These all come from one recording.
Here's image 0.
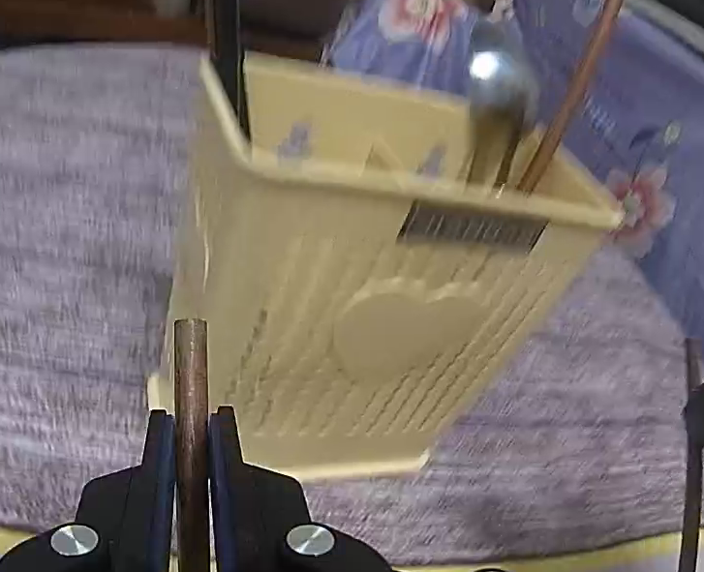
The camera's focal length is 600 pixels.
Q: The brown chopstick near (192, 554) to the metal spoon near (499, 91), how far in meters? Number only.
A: 0.194
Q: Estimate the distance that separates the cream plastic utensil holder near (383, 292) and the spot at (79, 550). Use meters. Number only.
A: 0.122
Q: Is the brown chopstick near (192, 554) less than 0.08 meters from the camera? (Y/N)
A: N.
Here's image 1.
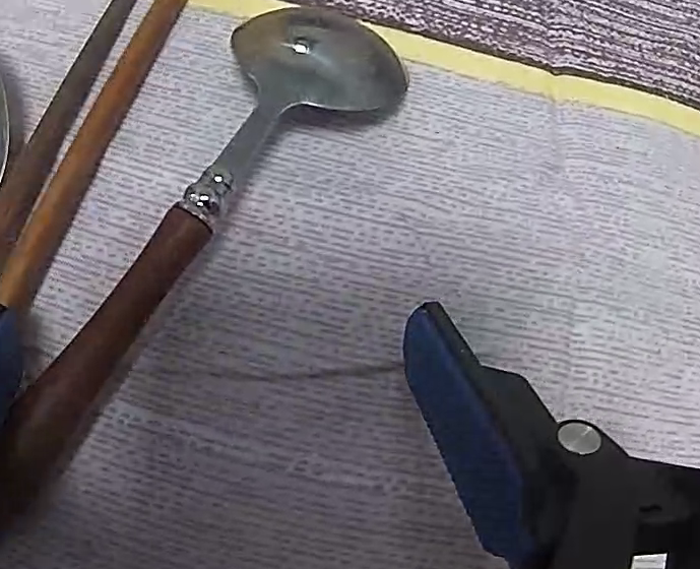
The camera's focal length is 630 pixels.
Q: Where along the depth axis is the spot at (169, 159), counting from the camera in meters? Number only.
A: 0.141
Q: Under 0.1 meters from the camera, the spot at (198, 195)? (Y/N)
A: N.
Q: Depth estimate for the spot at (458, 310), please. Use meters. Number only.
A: 0.140
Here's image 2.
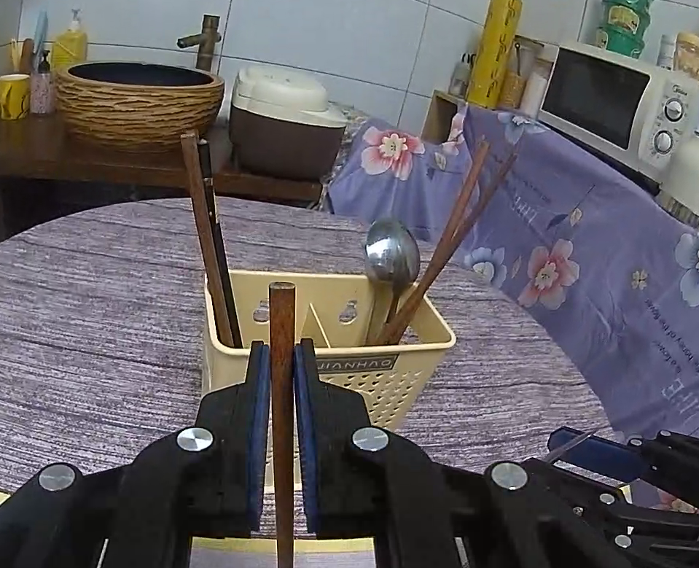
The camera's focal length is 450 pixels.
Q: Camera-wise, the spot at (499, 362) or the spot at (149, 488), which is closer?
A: spot at (149, 488)
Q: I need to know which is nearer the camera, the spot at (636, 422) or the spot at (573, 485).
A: spot at (573, 485)
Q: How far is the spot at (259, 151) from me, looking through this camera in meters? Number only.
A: 0.804
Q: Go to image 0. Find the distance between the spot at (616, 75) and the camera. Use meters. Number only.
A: 0.902
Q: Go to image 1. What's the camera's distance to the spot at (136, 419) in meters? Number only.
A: 0.118
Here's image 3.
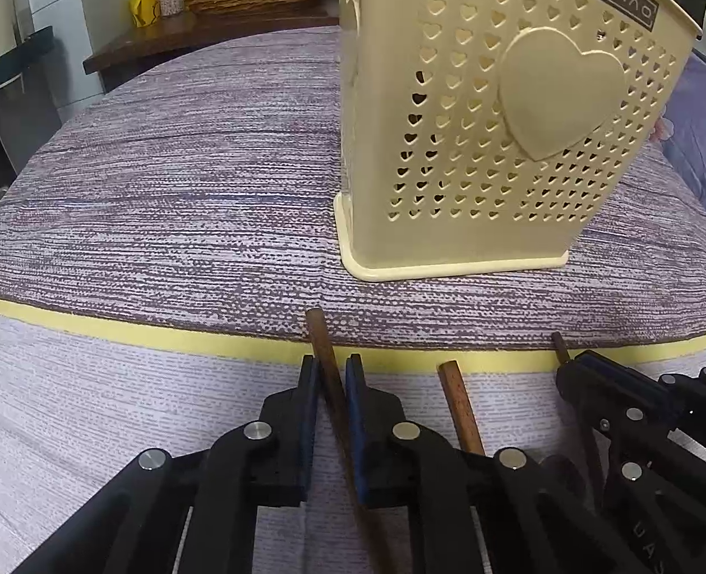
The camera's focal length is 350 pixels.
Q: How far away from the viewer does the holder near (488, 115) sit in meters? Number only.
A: 0.091
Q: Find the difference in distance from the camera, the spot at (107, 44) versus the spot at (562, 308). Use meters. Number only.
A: 0.359
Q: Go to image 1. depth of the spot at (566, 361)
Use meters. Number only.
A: 0.139
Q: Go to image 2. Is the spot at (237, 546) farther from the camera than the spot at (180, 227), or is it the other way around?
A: spot at (180, 227)
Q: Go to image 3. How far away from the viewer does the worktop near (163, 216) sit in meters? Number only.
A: 0.171
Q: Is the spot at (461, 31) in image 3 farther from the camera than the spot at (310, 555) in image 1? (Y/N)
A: N.
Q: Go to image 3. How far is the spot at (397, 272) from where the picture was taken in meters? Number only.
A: 0.155
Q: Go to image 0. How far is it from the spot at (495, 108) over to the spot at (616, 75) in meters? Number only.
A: 0.840
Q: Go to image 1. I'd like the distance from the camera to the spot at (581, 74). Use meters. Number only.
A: 0.177
